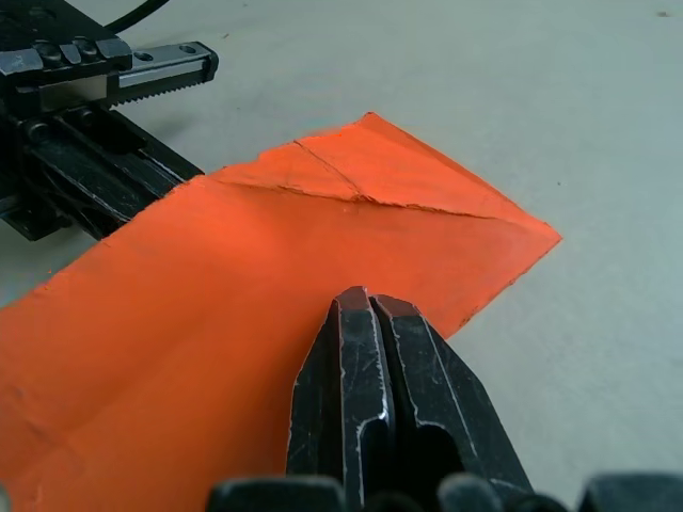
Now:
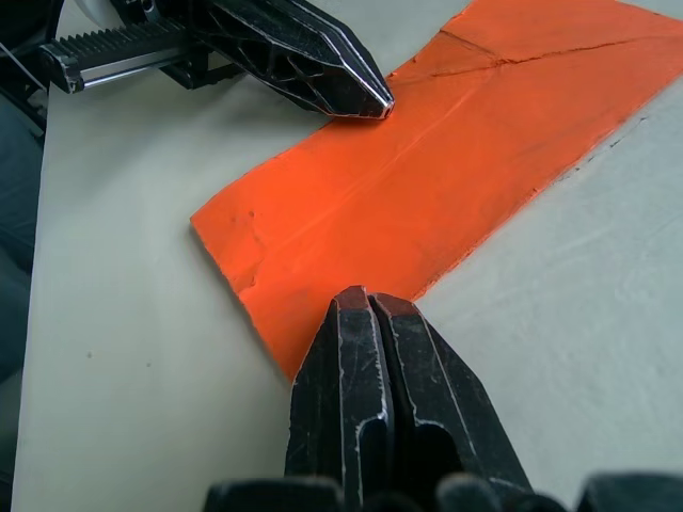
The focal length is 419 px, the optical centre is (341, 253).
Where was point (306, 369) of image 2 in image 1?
on the gripper
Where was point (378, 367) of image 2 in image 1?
on the gripper
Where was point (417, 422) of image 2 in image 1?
on the gripper
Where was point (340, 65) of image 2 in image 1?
moved
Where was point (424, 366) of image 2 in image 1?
on the gripper
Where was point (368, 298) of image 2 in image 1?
on the gripper
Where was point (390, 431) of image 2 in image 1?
on the gripper
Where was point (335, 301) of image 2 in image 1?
on the gripper
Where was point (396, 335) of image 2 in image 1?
on the gripper
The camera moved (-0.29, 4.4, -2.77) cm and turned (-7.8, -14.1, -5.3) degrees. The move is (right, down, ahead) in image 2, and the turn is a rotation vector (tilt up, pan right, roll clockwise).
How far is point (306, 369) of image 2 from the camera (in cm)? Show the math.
Match in image 1: it moves with the camera, so can't triangulate
Estimated depth: about 7.1 cm
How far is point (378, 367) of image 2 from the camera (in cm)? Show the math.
Match in image 1: it moves with the camera, so can't triangulate
Estimated depth: about 6.6 cm
